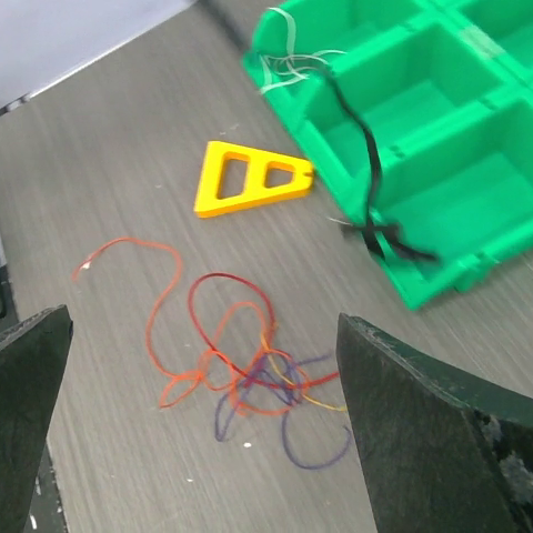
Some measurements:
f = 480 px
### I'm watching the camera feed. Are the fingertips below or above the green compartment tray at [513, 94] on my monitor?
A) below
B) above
A) below

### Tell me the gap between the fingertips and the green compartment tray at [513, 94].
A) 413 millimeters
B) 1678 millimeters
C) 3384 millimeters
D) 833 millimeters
A) 413 millimeters

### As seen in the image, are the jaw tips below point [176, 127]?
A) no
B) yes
B) yes

